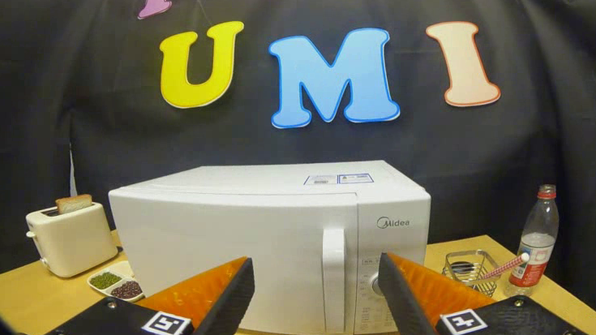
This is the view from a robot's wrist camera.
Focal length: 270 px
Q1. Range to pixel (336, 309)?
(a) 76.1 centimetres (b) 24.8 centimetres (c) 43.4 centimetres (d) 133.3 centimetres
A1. (b)

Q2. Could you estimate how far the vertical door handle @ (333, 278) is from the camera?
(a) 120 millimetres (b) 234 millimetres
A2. (b)

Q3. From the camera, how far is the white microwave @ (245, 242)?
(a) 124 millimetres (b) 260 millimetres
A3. (b)

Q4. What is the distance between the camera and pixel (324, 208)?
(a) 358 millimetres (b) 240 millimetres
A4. (b)

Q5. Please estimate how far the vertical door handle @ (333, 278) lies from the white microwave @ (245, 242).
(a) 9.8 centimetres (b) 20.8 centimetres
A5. (a)

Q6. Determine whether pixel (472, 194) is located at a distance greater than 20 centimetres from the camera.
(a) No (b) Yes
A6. (b)

